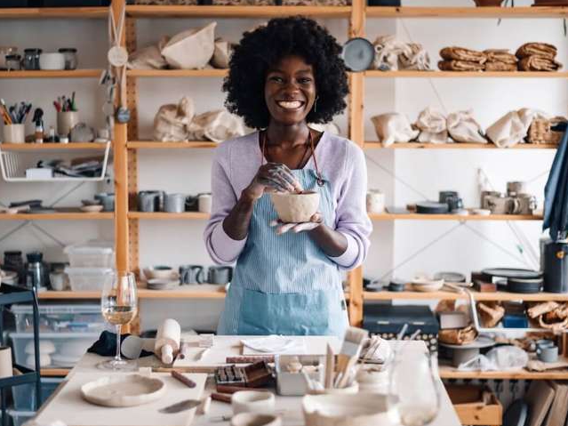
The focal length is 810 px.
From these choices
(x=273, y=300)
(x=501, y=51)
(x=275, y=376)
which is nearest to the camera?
(x=275, y=376)

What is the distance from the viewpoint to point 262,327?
7.25 feet

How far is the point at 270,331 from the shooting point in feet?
7.20

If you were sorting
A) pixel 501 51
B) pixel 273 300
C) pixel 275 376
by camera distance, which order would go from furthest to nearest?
pixel 501 51 > pixel 273 300 > pixel 275 376

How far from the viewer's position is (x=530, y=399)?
3.85 meters

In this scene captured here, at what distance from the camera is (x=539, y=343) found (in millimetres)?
3776

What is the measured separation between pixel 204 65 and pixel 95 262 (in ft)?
3.43

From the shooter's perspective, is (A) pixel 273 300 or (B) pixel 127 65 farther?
(B) pixel 127 65

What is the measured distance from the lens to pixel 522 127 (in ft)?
11.7

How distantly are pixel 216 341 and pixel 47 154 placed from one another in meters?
2.31

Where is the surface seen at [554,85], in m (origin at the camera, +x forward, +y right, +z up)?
(3.92, 1.31, 0.62)

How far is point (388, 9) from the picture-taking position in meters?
3.55

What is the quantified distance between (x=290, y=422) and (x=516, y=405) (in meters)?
2.61

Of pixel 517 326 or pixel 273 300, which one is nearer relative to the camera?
pixel 273 300

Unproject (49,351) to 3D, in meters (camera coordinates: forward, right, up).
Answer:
(3.76, -1.09, -0.65)

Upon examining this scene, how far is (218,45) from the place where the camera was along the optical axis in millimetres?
3643

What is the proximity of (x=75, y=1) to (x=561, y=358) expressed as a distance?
110 inches

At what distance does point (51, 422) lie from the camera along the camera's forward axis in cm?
130

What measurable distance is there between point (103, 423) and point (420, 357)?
590 millimetres

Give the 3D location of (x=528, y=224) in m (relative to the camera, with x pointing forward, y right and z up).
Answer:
(4.00, 1.21, -0.06)

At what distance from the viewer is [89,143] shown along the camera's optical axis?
3696 mm

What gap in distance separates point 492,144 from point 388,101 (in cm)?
56

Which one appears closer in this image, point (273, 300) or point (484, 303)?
point (273, 300)
